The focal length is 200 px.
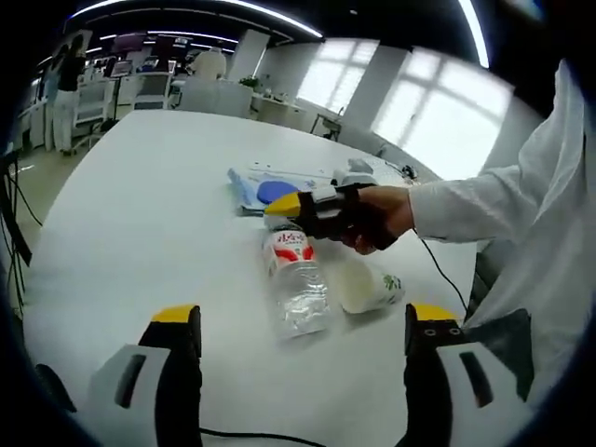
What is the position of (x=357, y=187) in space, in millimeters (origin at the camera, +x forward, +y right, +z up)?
(278, 79, 50)

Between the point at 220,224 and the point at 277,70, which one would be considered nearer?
the point at 220,224

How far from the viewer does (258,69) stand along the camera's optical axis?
460.1 centimetres

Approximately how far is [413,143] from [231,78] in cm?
508.6

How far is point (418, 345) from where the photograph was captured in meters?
0.063

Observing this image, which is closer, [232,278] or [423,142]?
[232,278]

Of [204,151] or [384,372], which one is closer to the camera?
[384,372]

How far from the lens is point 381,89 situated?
240.3cm

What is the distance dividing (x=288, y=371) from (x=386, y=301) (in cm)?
14.7

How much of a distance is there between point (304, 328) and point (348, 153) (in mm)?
1140

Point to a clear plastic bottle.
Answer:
[295, 275]

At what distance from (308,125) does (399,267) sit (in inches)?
144.41

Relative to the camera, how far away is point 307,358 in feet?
0.557

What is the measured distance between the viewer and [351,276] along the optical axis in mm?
248

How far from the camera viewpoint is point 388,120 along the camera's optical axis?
2.448 metres

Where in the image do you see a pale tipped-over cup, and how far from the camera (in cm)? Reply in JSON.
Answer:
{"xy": [365, 284], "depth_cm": 21.9}

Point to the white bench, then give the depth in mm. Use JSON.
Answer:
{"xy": [140, 214], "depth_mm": 214}

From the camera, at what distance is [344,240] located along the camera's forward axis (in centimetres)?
30.9

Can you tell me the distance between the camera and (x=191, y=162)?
37.6cm

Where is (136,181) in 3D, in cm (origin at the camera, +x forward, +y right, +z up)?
(25.7, -30.6, 7.5)
